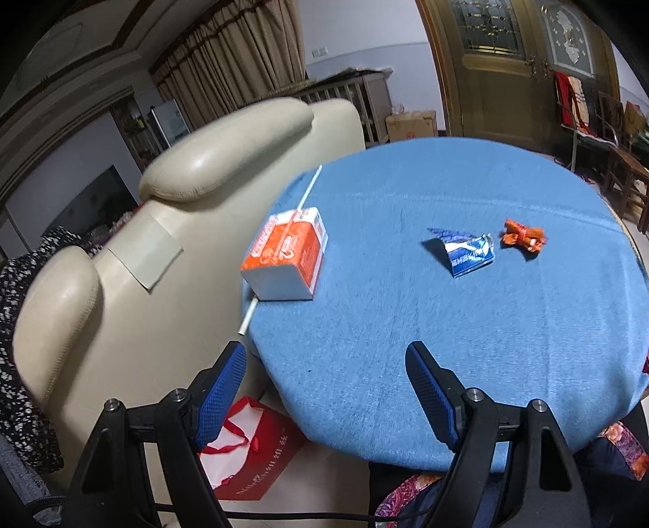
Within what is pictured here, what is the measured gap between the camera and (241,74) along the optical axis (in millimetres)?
2118

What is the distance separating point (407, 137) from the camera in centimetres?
191.8

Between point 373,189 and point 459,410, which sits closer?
point 459,410

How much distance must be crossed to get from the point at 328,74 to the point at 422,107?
3.499 ft

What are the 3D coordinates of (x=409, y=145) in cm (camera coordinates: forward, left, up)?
(64.6, -26.0, 39.7)

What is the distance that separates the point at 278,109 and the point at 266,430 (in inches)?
33.47

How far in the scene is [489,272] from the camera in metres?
0.271

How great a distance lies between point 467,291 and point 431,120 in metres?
2.181

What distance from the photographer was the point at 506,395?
6.69 inches

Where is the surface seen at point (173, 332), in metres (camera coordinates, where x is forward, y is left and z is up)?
(0.405, 0.283, -0.103)

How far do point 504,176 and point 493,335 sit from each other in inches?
16.07

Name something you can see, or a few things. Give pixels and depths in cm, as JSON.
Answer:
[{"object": "crumpled blue-and-white wrapper", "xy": [466, 250], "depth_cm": 28.5}, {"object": "white straw", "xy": [309, 187], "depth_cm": 59.1}, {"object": "cream leather sofa", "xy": [121, 284], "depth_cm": 31.6}, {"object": "crumpled orange wrapper", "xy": [523, 235], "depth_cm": 27.5}, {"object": "orange-and-white drink carton", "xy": [286, 253], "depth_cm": 29.7}]

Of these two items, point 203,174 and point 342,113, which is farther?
point 342,113

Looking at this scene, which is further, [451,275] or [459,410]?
[451,275]

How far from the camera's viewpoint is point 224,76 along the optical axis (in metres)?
2.154

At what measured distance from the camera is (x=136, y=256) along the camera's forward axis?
338 millimetres

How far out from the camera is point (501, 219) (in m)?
0.330

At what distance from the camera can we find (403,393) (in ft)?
0.695
